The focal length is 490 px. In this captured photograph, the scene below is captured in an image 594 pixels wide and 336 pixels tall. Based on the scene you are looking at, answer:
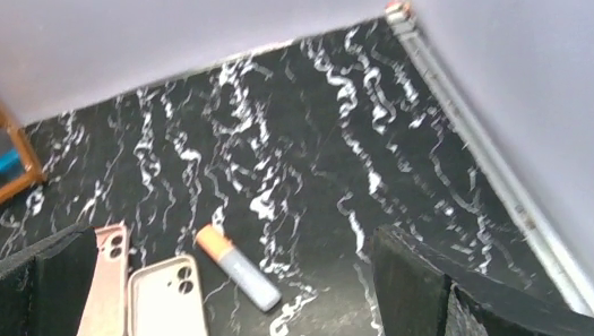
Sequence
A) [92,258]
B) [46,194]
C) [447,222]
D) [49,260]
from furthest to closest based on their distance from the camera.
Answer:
[46,194], [447,222], [92,258], [49,260]

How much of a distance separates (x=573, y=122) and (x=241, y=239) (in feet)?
1.077

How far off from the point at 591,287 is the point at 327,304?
22.2cm

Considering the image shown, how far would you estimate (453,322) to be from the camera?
0.298 ft

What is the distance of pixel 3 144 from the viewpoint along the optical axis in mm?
705

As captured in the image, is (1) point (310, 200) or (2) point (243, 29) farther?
(2) point (243, 29)

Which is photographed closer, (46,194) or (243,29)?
(46,194)

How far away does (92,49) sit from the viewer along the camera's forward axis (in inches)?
27.87

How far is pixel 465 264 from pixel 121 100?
0.539 meters

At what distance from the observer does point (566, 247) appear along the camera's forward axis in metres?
0.459

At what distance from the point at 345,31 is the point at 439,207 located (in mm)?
344

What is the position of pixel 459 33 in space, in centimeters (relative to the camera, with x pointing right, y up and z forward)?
(19.6, 16.3, 61.5)

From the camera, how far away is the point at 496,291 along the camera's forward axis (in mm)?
93

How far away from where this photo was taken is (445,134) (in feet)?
1.879

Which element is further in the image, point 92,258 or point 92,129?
point 92,129

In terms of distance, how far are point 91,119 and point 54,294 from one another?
0.663 metres

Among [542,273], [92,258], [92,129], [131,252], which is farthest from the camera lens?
[92,129]

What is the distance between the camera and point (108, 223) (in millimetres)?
575

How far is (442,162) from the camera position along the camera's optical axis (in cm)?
54.8

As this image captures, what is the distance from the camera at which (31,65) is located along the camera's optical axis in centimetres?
70.1

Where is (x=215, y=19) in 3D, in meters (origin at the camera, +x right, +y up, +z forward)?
(-0.122, 0.220, 0.723)

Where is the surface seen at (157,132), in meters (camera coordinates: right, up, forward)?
(-0.194, 0.049, 0.668)

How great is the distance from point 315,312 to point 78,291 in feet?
1.153
